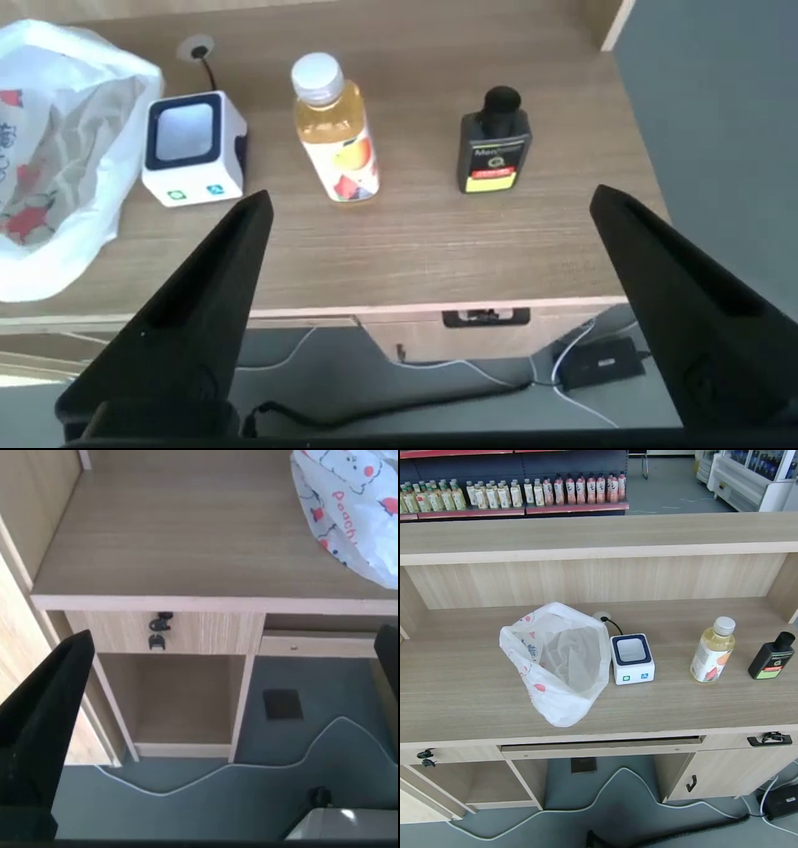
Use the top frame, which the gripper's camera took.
**What's the z-distance of the nearby black bottle @ (x=495, y=147) from the camera in inches? Leave out the unit.**
14.4

**What's the z-distance of pixel (x=192, y=90) from the camera in inches? Leave out the unit.**
21.9

**What's the z-distance of pixel (x=733, y=241) from the camera in inches? Leave out the unit.**
46.9

**What's the z-distance of pixel (x=659, y=135) from the camera in inches? Leave out the unit.**
53.6

**What's the z-distance of pixel (x=317, y=383) from the camera in inches? Leave out the unit.**
41.5

**What's the z-distance of pixel (x=529, y=359) from the camera in inches? Leave out the unit.**
42.2

**Which sits in front relative to the camera, pixel (x=481, y=382) or pixel (x=654, y=19)?**
pixel (x=481, y=382)

**Distance between the nearby black bottle @ (x=495, y=147) and pixel (x=192, y=90) please
Report lengths in inches. Leave out the unit.**
17.2

